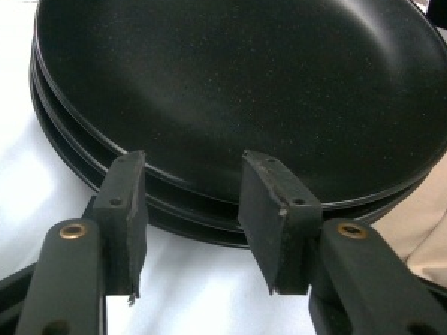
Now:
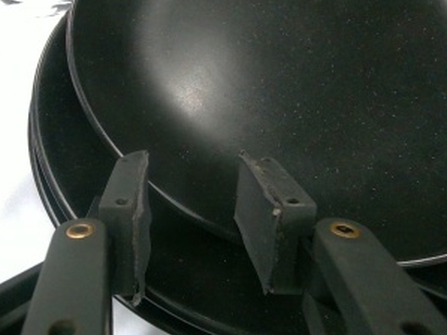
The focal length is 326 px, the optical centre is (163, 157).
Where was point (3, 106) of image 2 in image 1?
[1, 74]
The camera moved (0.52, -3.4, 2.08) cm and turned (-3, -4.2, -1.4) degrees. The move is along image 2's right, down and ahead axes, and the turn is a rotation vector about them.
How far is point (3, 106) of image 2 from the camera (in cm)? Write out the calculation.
Match in image 1: (1, 74)
Lens distortion: small
Without the rotation = (1, 74) rotated by (3, 4.2, 1.4) degrees = (30, 55)
Parallax in y = 55 - 106 = -51 px
Pixels from centre = 55 - 157 = -102 px
Depth = (focal length · move down - pixels from centre · move ahead) / parallax = (326 · (-3.4) - (-102) · 2.08) / (-51) = (-1108.4 - (-212.16)) / (-51) = -896.24 / (-51) = 17.6 cm
